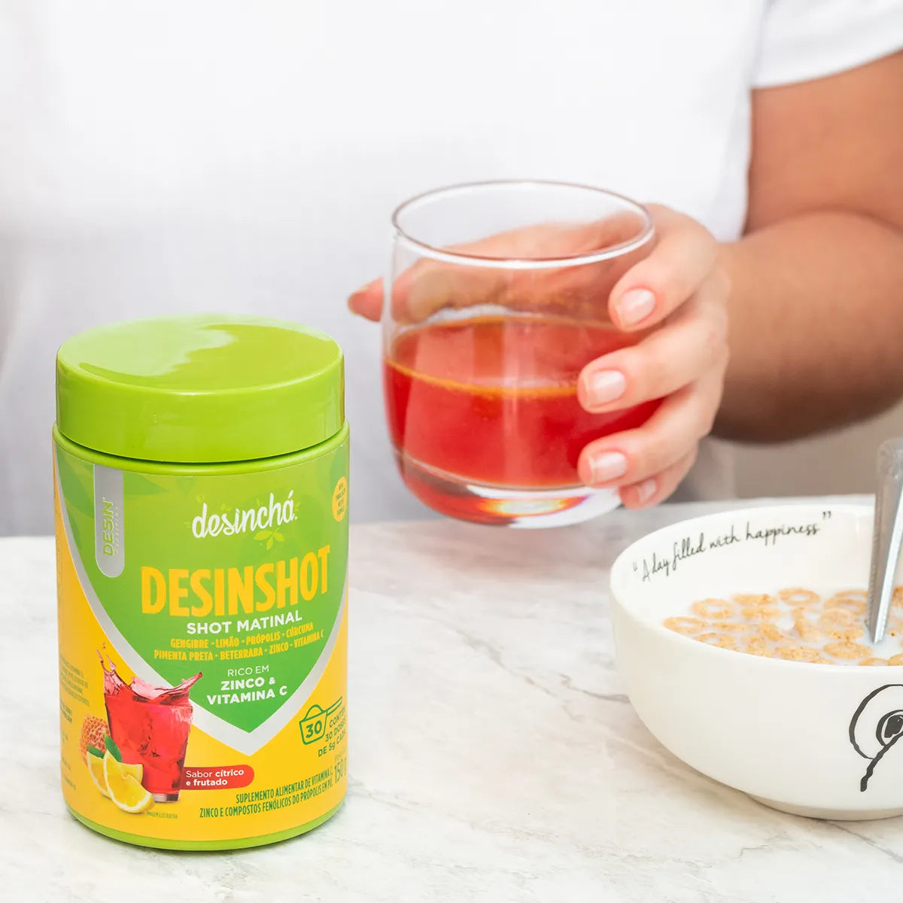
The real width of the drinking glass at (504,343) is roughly 9.3 cm.
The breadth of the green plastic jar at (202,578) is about 7.1 cm.
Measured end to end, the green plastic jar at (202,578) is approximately 13.3 cm.
